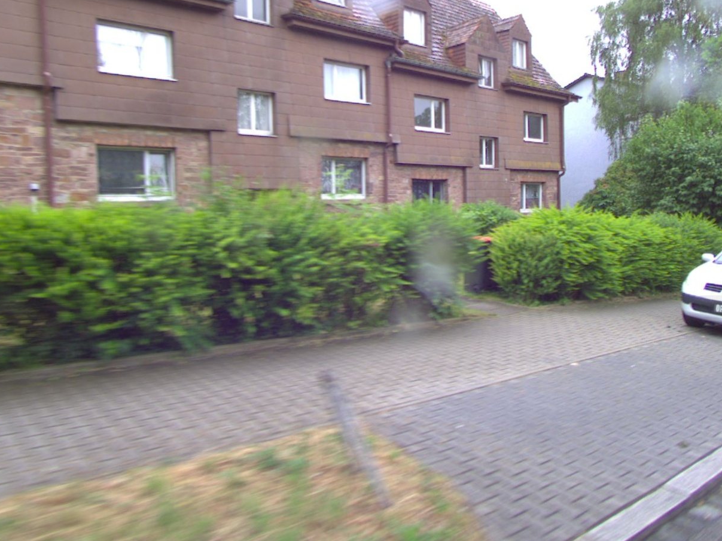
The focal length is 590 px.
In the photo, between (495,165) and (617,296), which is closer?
(617,296)

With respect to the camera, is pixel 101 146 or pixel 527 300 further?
pixel 101 146

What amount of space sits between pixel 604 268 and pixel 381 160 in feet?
28.4

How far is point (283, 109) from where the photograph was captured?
1529cm

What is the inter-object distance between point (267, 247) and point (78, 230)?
6.44ft

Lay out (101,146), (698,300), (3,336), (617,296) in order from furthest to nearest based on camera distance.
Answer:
(101,146) > (617,296) > (698,300) > (3,336)

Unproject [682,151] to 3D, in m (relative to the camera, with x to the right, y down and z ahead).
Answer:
(9.57, -3.42, 17.55)

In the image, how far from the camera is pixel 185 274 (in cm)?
578

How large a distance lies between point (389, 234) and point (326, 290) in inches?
42.0

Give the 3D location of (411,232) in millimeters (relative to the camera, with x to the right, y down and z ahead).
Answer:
(657, -487, 7756)

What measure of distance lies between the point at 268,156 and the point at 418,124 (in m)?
5.94

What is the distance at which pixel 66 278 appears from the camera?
16.4 ft

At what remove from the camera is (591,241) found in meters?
10.0

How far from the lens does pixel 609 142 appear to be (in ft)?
109

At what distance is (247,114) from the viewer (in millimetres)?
14946

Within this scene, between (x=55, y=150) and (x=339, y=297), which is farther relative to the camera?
(x=55, y=150)

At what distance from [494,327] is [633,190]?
14124 mm

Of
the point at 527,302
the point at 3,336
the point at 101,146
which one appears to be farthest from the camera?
the point at 101,146

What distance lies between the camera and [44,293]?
193 inches

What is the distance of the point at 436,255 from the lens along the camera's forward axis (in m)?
7.91

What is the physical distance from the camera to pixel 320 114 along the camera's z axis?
16096 mm

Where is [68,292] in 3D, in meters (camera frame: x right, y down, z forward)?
(-2.59, 0.18, 5.27)

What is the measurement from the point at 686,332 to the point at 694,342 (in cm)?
71
